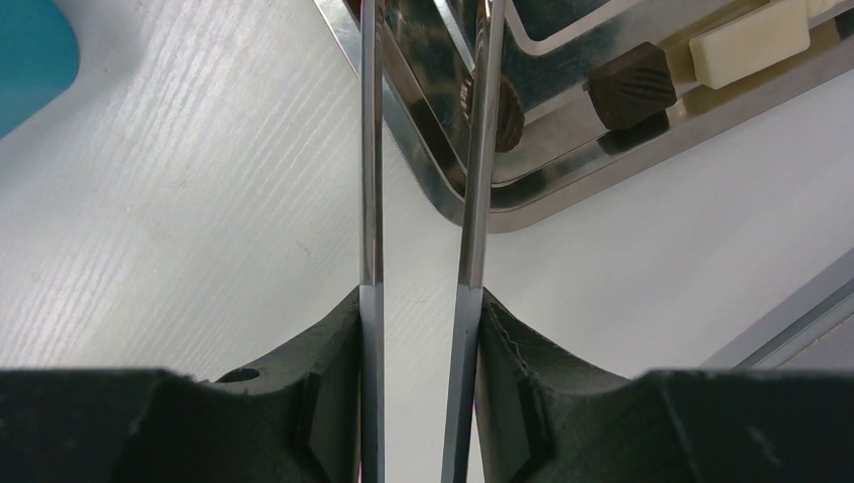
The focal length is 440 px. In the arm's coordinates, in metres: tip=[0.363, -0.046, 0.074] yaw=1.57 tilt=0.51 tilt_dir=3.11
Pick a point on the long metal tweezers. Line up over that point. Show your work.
Long metal tweezers: at (463, 362)
Spot straight below the gripper: (420, 226)
Error right in the image ≈ 0.012 m
Error up in the image ≈ -0.001 m
Image right, in the arm's axes = (cos(yaw), sin(yaw)) = (cos(1.57), sin(1.57)) = (0.001, 1.000)
Image up, in the arm's axes = (-sin(yaw), cos(yaw)) = (-1.000, 0.001)
Move = error right × image right + error up × image up = 0.012 × (0.001, 1.000) + (-0.001) × (-1.000, 0.001) = (0.001, 0.012) m
Goal = tip + move = (0.363, -0.046) + (0.001, 0.012) = (0.364, -0.034) m
Length of the move = √(0.001² + 0.012²) = 0.012 m
Lined up before moving (within 0.02 m)? 0.012 < 0.02, so yes
